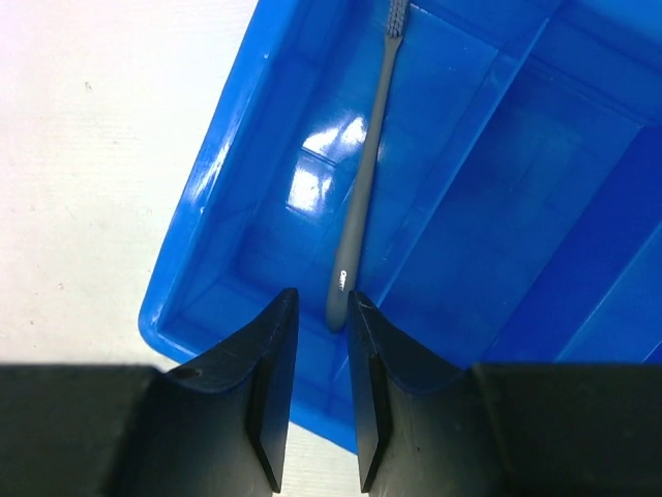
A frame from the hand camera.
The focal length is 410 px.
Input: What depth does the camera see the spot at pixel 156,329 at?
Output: 17.3 cm
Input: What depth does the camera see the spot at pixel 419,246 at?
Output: 23.5 cm
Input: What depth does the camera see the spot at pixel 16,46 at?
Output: 23.2 cm
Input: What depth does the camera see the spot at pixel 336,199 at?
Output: 23.4 cm
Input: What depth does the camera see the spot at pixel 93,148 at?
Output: 24.3 cm
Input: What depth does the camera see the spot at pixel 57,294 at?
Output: 27.2 cm
